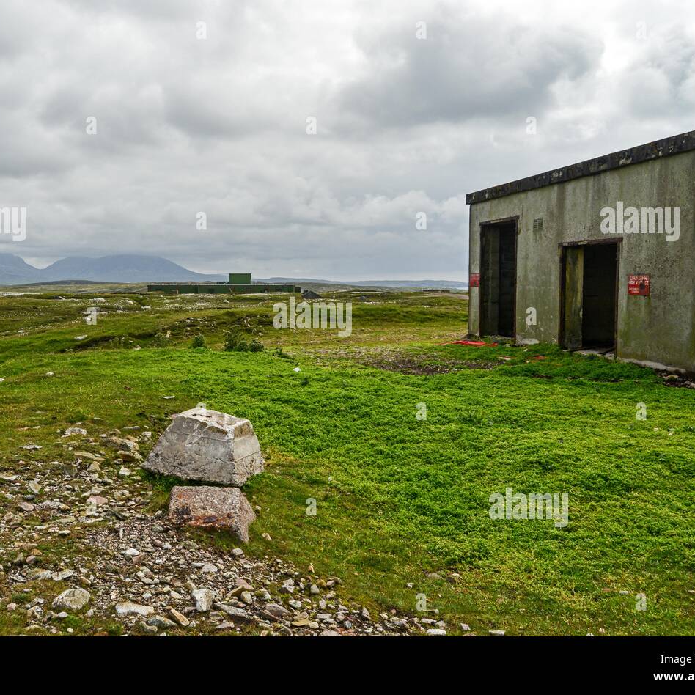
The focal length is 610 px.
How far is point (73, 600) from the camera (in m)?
5.98
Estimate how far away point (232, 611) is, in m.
6.38
